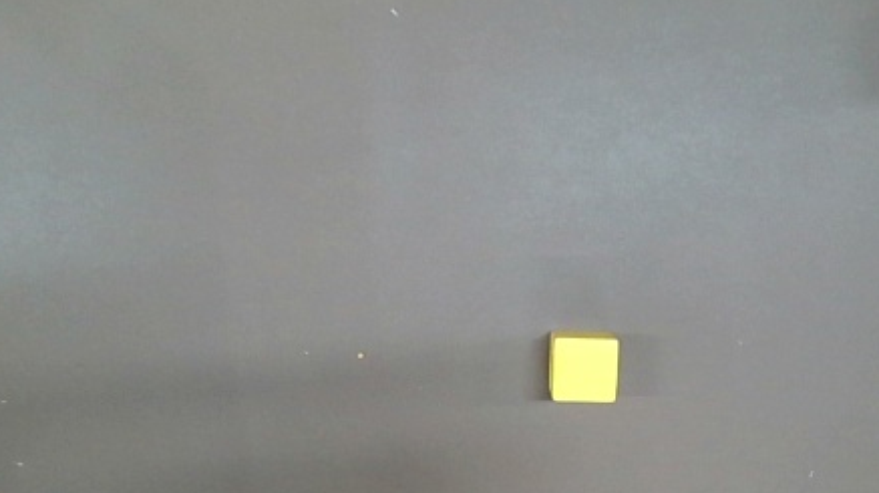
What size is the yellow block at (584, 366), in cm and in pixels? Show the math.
Real size: about 5.4 cm
Endpoints: (584, 333), (584, 401)
Apparent size = 401 - 333 = 68 px
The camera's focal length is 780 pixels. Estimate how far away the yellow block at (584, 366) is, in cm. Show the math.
Distance from the camera = focal length * real size / apparent size = 780 * 5.4 / 68 = 61.9 cm
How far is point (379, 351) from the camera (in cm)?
64.9
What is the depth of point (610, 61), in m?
0.612
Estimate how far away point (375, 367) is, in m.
0.651
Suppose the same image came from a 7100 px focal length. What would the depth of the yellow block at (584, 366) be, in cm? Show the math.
Distance from the camera = focal length * real size / apparent size = 7100 * 5.4 / 68 = 563.8 cm
